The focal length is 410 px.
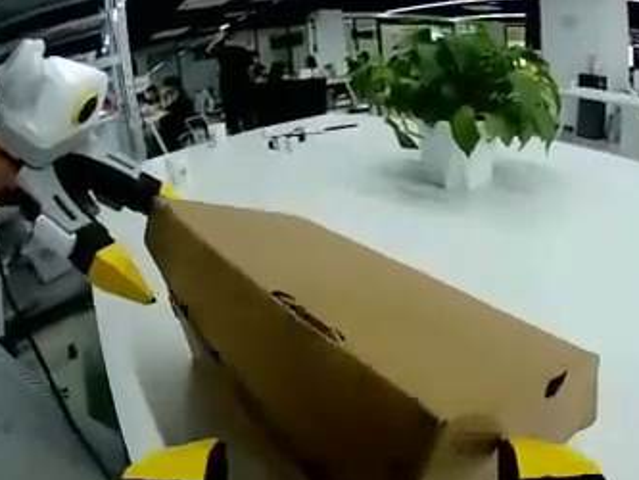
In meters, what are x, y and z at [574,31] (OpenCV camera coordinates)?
(3.287, -2.878, 4.084)

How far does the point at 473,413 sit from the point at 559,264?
0.414 metres

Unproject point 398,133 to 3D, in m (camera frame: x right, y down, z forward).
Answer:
(0.163, -0.228, 0.827)

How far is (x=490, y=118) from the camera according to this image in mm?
574

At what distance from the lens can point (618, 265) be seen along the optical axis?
0.400m

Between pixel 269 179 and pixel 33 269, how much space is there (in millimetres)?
1907

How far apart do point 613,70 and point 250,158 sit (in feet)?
17.360

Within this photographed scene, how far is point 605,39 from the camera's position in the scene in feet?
12.461

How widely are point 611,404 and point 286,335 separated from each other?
10.50 inches

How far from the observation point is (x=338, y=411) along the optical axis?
0.120 metres

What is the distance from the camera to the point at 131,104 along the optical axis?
1878 mm

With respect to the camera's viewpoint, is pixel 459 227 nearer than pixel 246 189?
Yes

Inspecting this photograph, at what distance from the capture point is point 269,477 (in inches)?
9.44

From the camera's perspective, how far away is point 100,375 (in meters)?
1.474

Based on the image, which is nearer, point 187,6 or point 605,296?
point 605,296

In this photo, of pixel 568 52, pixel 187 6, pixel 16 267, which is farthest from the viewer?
pixel 187 6

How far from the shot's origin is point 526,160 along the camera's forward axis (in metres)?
0.845
